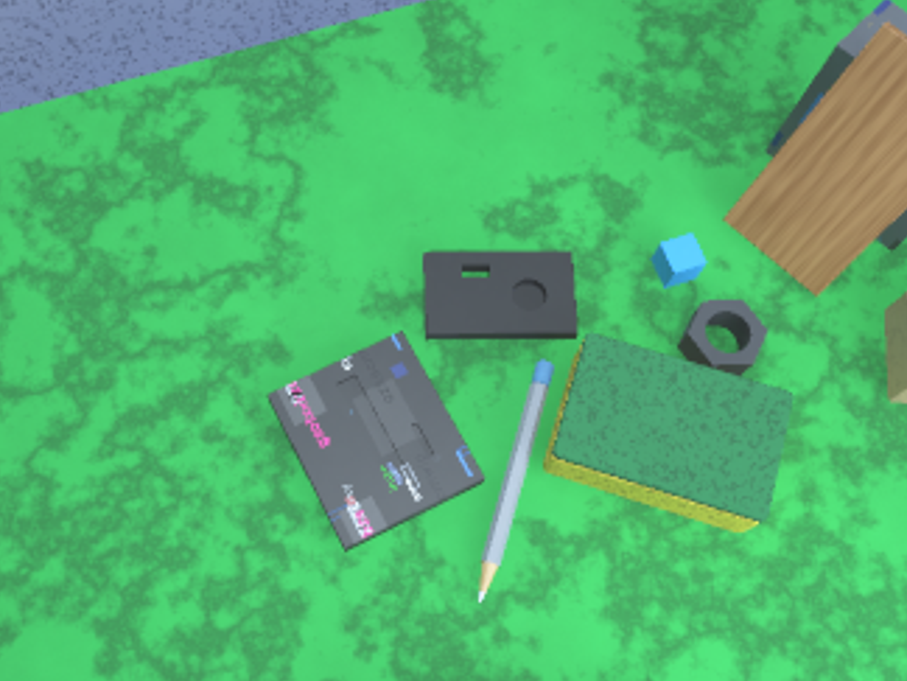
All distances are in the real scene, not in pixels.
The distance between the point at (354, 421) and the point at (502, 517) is 9.5 centimetres.
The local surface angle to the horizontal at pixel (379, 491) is 0 degrees.
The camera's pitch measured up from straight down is 23 degrees.
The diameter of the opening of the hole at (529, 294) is 2.0 centimetres.
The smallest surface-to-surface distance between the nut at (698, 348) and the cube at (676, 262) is 2.1 centimetres.
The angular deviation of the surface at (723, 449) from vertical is 90 degrees.
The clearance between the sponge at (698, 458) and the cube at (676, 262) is 5.6 centimetres.
